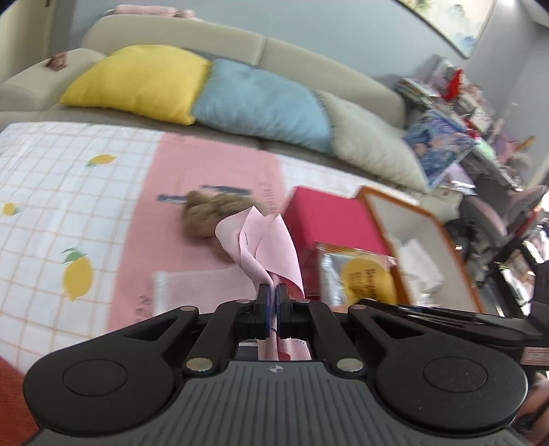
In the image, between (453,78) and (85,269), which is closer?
(85,269)

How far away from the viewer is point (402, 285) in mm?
300

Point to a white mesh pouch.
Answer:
[191,284]

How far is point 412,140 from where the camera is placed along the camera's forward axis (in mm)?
1018

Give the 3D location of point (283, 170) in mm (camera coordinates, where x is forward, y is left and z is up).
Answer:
(605, -20, 141)

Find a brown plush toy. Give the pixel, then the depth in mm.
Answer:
[209,212], 360 mm

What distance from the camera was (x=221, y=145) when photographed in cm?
59.9

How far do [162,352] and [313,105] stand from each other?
83.4 cm

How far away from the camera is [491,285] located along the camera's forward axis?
152.2 centimetres

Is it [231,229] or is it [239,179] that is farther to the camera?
[239,179]

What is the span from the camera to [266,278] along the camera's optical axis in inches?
6.08

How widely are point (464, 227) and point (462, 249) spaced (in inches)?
4.64

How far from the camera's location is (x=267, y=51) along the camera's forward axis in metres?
1.086

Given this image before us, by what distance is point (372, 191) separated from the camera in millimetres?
456

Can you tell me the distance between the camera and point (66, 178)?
352 mm

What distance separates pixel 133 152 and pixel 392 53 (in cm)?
167.2

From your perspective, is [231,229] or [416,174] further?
[416,174]

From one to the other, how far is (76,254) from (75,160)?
0.247m

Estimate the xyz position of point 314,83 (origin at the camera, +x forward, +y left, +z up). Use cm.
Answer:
(120.4, -20.6, 78.3)

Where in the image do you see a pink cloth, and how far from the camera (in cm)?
(264, 245), 17.2 cm
